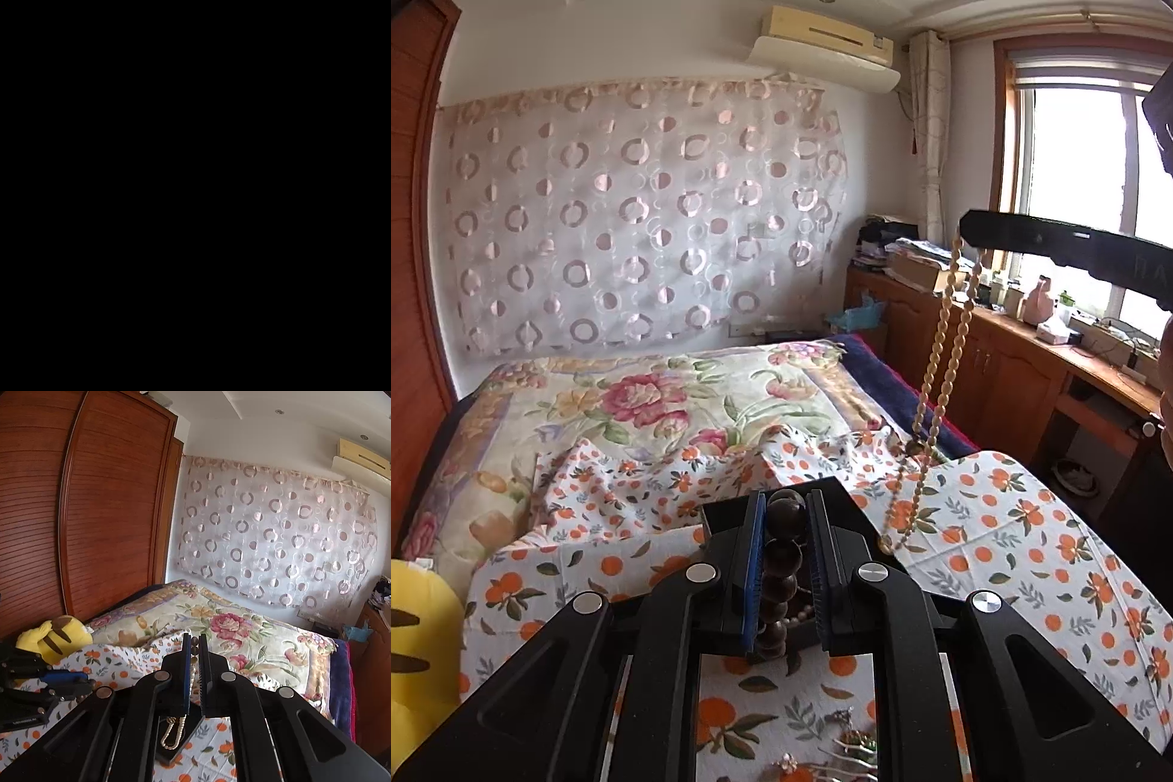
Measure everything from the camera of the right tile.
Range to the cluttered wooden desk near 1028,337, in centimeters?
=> Roughly 121.1 cm
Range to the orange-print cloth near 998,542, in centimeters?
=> Roughly 32.8 cm
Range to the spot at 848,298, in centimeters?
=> Roughly 230.3 cm
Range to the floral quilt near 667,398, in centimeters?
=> Roughly 107.9 cm
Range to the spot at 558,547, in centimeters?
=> Roughly 28.9 cm
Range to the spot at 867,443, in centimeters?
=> Roughly 89.6 cm
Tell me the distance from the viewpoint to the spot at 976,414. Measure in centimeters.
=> Roughly 149.1 cm
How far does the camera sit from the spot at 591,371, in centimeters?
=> Roughly 118.7 cm
